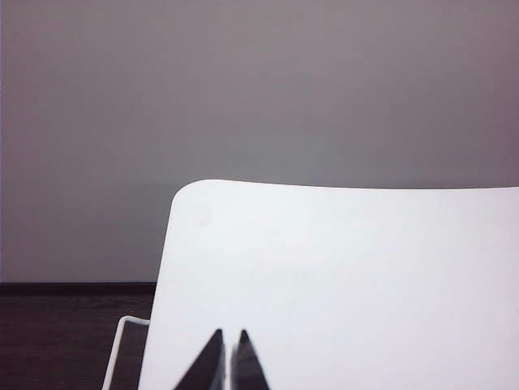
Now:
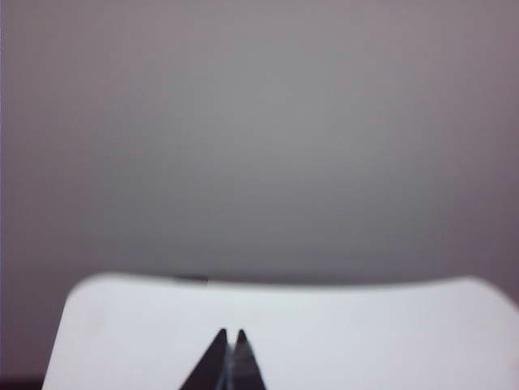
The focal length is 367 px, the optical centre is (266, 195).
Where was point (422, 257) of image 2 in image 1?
out of view
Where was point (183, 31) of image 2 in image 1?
out of view
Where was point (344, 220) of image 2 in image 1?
[459, 123]
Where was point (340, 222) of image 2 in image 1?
[454, 125]
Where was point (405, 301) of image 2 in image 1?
out of view
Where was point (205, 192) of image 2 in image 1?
[297, 99]
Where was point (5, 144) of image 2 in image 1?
[100, 63]
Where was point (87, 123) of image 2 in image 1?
[172, 32]
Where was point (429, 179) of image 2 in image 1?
out of view
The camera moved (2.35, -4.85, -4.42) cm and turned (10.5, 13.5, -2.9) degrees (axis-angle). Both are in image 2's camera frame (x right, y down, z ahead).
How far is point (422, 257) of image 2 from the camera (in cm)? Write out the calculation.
Same point in image 1: out of view, so can't triangulate
Estimated depth ≈ 109.8 cm
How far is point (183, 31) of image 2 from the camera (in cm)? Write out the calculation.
Same point in image 1: out of view, so can't triangulate
Estimated depth ≈ 64.3 cm
